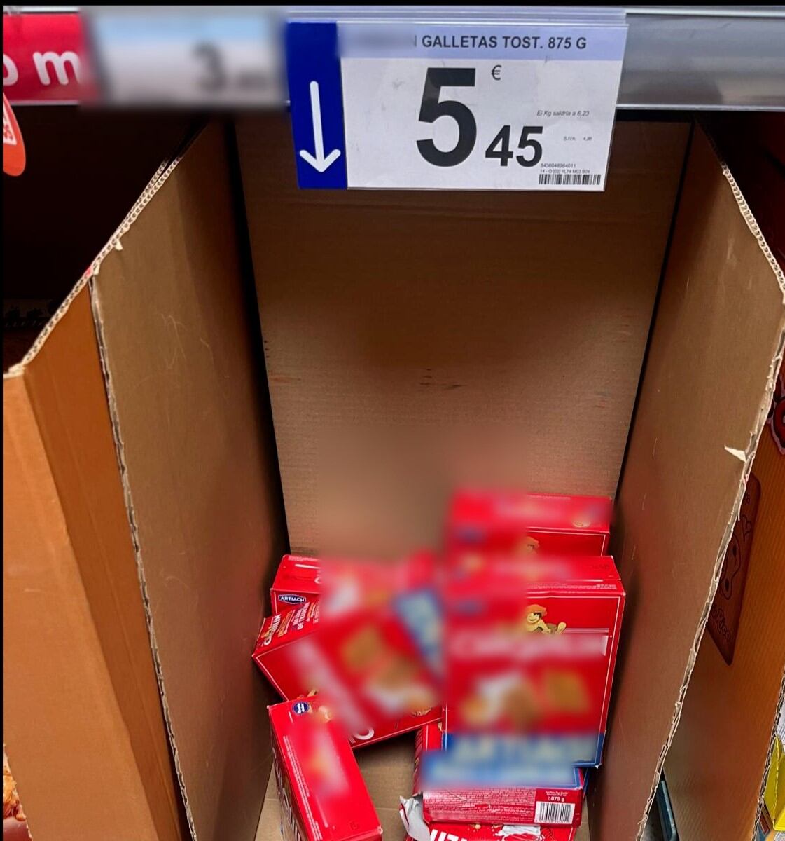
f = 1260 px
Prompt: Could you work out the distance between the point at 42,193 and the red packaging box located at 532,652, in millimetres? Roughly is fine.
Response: Roughly 635 millimetres.

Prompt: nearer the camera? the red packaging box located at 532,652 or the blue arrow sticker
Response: The blue arrow sticker.

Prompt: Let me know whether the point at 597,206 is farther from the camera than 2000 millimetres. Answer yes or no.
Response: No.

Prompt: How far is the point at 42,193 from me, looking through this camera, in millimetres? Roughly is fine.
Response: 1214 millimetres or so.

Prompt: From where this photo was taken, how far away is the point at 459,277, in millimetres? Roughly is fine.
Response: Its depth is about 1125 millimetres.

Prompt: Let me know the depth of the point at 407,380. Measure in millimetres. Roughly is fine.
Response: I'd estimate 1196 millimetres.

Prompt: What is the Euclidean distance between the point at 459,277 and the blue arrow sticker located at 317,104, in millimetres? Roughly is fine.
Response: About 291 millimetres, straight-line.

